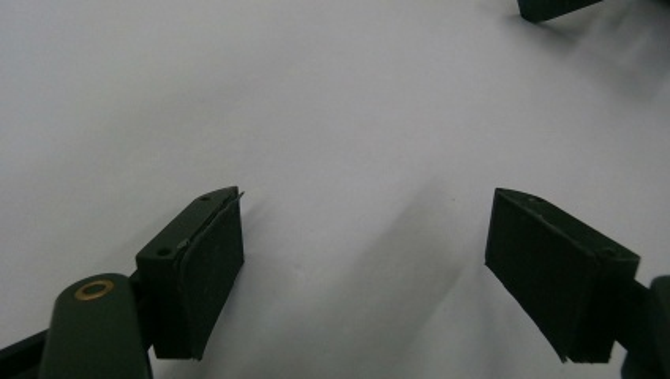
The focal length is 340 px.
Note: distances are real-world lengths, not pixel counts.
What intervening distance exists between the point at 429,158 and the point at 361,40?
61 mm

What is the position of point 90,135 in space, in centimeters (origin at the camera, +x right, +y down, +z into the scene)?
(-8.1, -1.8, 11.3)

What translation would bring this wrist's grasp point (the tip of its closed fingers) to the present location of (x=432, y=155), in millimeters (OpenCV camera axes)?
(27, -20, 14)

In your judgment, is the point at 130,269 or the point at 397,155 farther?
the point at 397,155

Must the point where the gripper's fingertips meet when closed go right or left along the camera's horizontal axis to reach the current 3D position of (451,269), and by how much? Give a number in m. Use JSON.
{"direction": "right", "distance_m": 0.028}

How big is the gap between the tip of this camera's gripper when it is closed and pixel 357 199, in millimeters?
6

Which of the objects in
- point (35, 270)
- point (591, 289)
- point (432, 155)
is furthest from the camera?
point (432, 155)

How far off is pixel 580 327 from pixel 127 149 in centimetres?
13.2

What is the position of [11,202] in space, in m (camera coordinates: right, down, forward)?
(-0.096, 0.004, 0.101)

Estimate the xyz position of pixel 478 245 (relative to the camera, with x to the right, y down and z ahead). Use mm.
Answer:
(48, 19, 116)

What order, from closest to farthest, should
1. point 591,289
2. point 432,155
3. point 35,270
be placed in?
1. point 591,289
2. point 35,270
3. point 432,155

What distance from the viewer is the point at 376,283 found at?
10.7 cm

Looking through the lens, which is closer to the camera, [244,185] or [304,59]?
[244,185]

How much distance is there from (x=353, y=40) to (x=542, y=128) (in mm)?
87

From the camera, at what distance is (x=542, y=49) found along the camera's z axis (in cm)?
15.9

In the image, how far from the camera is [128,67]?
0.412 feet

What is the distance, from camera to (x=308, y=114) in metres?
0.128

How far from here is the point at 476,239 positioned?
0.117m

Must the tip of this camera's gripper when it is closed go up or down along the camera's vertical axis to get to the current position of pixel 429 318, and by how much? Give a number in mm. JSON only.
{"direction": "down", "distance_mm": 32}

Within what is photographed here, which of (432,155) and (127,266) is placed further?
(432,155)

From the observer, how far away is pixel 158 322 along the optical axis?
0.063m

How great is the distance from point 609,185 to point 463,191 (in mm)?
62

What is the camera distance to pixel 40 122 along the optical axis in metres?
0.113

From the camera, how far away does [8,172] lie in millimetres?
105

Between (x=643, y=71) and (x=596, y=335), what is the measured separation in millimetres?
161

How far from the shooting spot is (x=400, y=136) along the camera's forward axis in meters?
0.130

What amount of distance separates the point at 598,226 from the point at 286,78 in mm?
129
